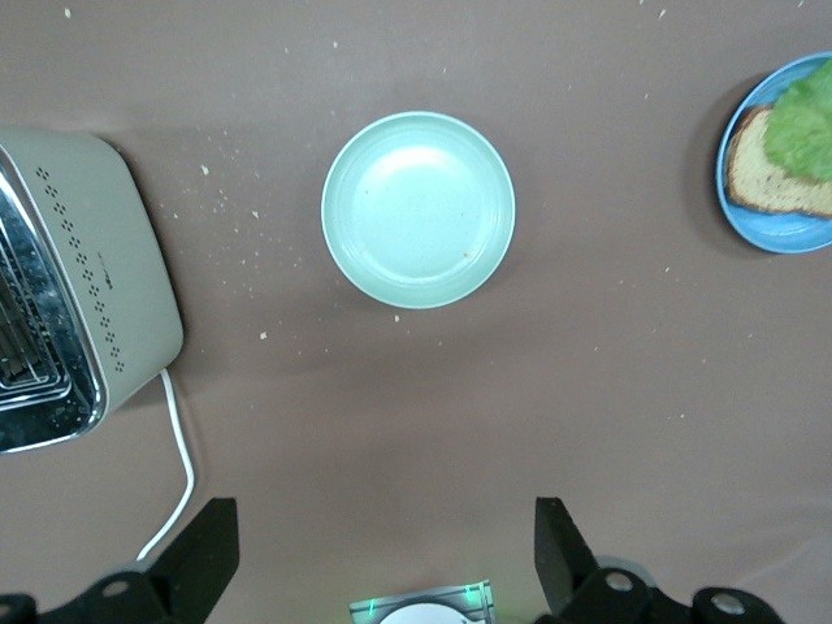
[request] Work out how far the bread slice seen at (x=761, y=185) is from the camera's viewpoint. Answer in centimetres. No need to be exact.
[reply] Looks like 52 cm.
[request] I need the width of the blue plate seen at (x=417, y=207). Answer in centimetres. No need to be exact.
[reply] About 20 cm, judging by the image.
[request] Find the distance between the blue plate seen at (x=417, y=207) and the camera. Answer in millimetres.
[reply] Maybe 532 mm.
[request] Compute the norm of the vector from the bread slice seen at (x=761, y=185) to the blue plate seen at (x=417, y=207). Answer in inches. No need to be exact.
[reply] Looks like 14 in.
